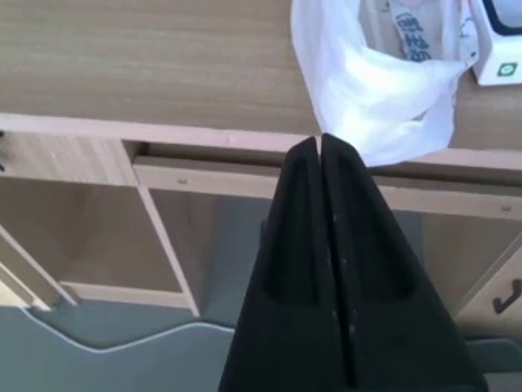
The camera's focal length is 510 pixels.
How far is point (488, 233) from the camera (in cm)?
81.3
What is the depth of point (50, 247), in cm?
101.8
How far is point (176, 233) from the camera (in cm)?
86.9
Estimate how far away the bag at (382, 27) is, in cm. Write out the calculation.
Actual size: about 18.8 cm
Edge pixels: (291, 27), (474, 27)
Size in pixels = 474 - 291 = 183 px
Distance from the camera = focal length * actual size / size in pixels = 510 * 18.8 / 183 = 52.4 cm
